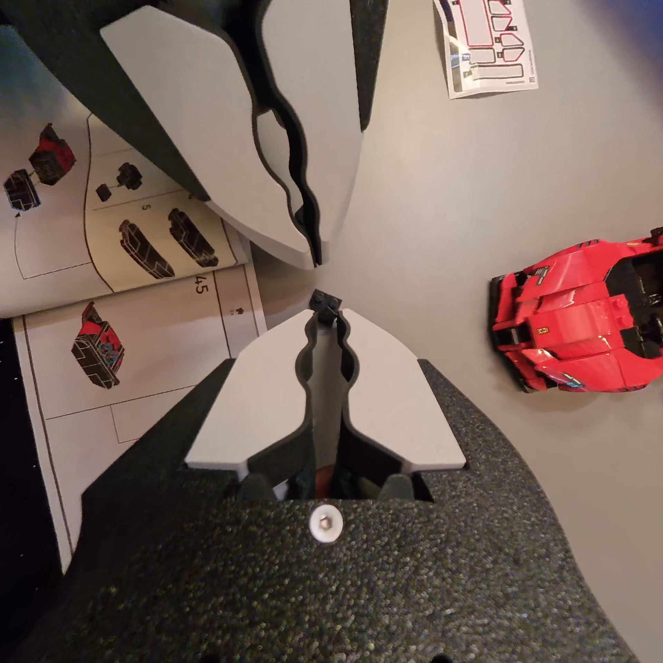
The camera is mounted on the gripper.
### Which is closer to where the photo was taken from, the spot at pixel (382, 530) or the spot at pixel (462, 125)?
The spot at pixel (382, 530)

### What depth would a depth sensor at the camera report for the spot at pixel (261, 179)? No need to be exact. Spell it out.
Four inches

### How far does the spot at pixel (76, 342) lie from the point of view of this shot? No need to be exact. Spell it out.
Six inches

